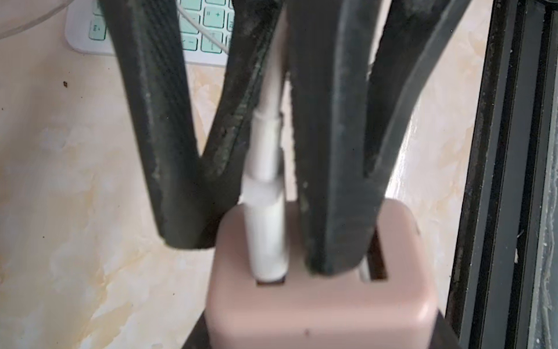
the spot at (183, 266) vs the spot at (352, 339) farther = the spot at (183, 266)
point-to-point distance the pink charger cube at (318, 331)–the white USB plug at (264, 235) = 1.7 centimetres
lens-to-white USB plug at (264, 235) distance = 7.0 centimetres
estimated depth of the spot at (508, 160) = 31.0 centimetres
